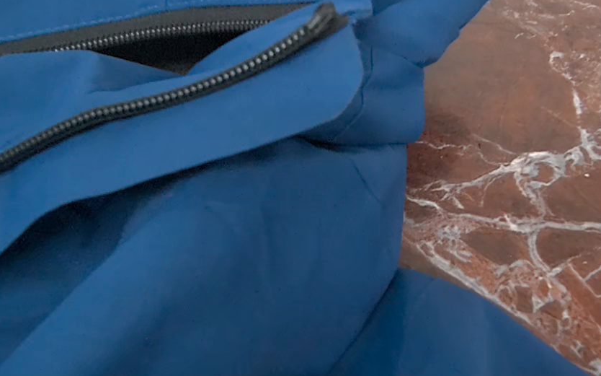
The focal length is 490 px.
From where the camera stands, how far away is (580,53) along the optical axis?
0.293m

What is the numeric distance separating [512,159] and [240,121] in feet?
0.533

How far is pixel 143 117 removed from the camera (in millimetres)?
142

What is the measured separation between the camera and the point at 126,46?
0.566 ft

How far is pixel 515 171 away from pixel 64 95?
0.193 meters

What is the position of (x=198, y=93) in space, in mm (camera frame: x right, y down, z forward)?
(-26, -24, 138)

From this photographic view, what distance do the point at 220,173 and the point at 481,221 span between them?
134 mm

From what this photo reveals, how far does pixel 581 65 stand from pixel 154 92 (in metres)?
0.265

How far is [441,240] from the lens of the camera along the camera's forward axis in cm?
20.7

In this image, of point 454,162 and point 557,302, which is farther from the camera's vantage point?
point 454,162

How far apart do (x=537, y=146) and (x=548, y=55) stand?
0.272ft

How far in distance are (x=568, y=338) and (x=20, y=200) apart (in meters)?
0.192

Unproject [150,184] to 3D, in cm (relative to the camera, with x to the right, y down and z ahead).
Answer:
(-4.0, -0.1, 14.2)

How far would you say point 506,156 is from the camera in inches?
9.34

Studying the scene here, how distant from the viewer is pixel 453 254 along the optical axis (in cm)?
20.2

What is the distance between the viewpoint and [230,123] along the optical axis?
13.2cm

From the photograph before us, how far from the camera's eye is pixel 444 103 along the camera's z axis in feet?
0.854

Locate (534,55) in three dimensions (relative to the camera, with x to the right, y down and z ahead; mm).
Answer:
(150, -79, 290)

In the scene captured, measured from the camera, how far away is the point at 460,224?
212mm
